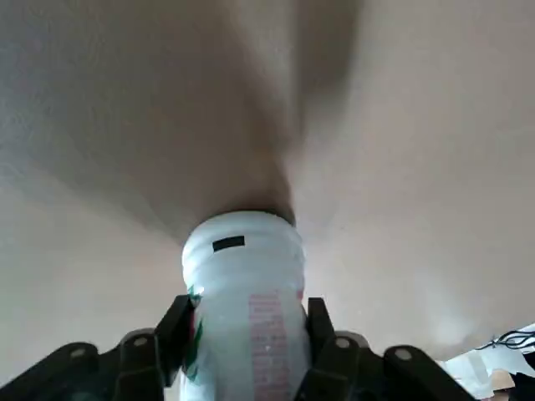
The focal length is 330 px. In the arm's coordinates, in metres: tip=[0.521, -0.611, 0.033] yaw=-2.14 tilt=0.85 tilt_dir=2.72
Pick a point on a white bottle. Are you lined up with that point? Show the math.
White bottle: pixel (242, 258)
Going straight down, the gripper lands at: (243, 242)
Error right in the picture ≈ -0.001 m
Error up in the picture ≈ 0.028 m (measured in the arm's xy plane; from this camera angle, the point appears below the landing spot)
Picture right, in the arm's axes = (cos(yaw), sin(yaw)) = (cos(-2.14), sin(-2.14)) = (-0.539, -0.842)
Picture up, in the arm's axes = (-sin(yaw), cos(yaw)) = (0.842, -0.539)
Move = error right × picture right + error up × picture up = -0.001 × (-0.539, -0.842) + 0.028 × (0.842, -0.539) = (0.024, -0.014) m
Goal = tip + move = (0.521, -0.611) + (0.024, -0.014) = (0.545, -0.625) m
Length of the move = √(0.024² + (-0.014)²) = 0.028 m
Lined up (within 0.02 m)? 0.028 ≥ 0.02, so no
